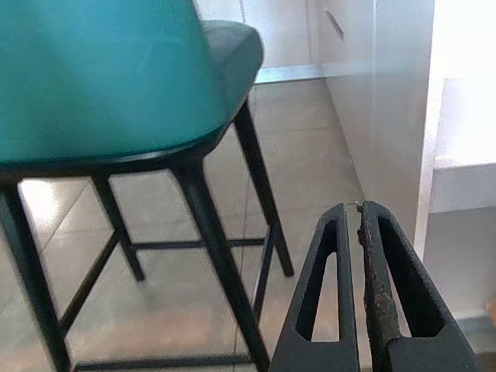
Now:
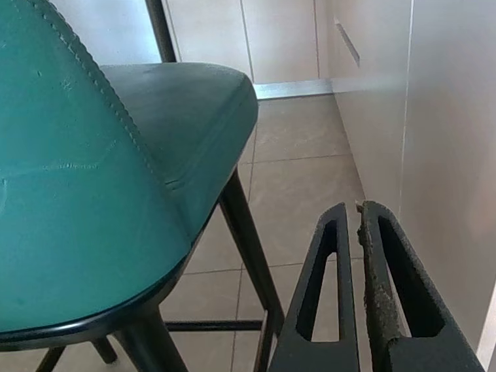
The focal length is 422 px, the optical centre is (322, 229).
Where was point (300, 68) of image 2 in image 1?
[294, 54]
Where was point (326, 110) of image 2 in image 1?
[317, 91]
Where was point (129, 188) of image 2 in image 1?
[200, 63]
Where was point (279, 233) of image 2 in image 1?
[277, 187]
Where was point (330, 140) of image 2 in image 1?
[321, 116]
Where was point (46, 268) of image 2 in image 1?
[155, 105]
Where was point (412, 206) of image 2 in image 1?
[381, 135]
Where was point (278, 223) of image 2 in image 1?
[276, 180]
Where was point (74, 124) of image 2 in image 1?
[180, 17]
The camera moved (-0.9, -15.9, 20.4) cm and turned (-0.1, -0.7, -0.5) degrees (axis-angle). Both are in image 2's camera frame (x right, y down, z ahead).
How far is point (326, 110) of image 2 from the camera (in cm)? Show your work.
Match in image 1: (317, 91)
Lens distortion: small
With the camera's turn undone = (317, 91) rotated by (0.1, 0.7, 0.5) degrees = (323, 90)
Parallax in y = 90 - 110 = -20 px
Pixels from centre = 90 - 229 = -139 px
Depth = (focal length * move down - pixels from centre * move ahead) / parallax = (422 * (-15.9) - (-139) * 20.4) / (-20) = (-6709.8 - (-2835.6)) / (-20) = -3874.2 / (-20) = 193.7 cm
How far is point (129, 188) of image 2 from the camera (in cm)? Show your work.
Match in image 1: (200, 63)
Lens distortion: small
With the camera's turn undone = (200, 63) rotated by (0.1, 0.7, 0.5) degrees = (207, 62)
Parallax in y = 62 - 188 = -126 px
Pixels from centre = 62 - 229 = -167 px
Depth = (focal length * move down - pixels from centre * move ahead) / parallax = (422 * (-15.9) - (-167) * 20.4) / (-126) = (-6709.8 - (-3406.8)) / (-126) = -3303 / (-126) = 26.2 cm
